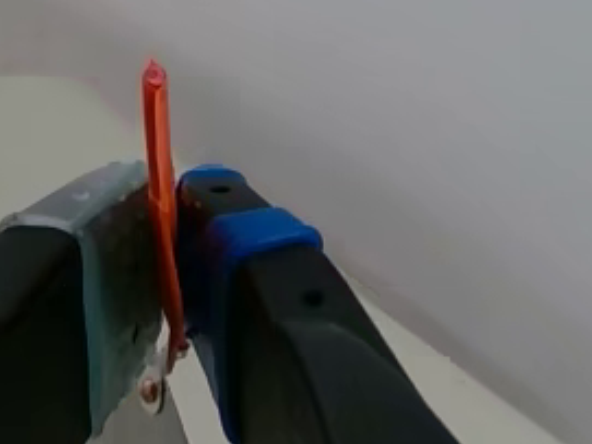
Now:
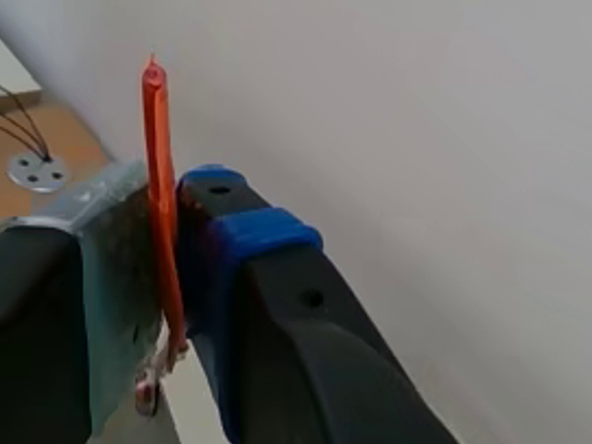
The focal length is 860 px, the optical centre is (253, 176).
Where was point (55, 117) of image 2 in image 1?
out of view
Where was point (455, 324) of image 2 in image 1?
[248, 128]
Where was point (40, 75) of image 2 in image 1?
out of view
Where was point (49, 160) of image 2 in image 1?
out of view
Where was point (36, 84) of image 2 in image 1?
out of view
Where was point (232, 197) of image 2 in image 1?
on the gripper
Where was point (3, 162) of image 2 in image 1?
out of view
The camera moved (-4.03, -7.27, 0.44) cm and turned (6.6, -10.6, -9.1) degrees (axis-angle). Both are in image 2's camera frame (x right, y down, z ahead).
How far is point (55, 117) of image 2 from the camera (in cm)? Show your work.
Same point in image 1: out of view, so can't triangulate
Estimated depth ≈ 110.9 cm
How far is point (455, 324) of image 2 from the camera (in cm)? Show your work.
Same point in image 1: (248, 128)
Lens distortion: small
With the camera's turn undone = (248, 128) rotated by (-6.6, 10.6, 9.1) degrees = (408, 240)
Parallax in y = 240 - 324 = -84 px
Pixels from centre = 240 - 176 = 64 px
Depth = (focal length * move down - pixels from centre * move ahead) / parallax = (860 * (-7.27) - 64 * 0.44) / (-84) = (-6252.2 - 28.16) / (-84) = -6280.36 / (-84) = 74.8 cm
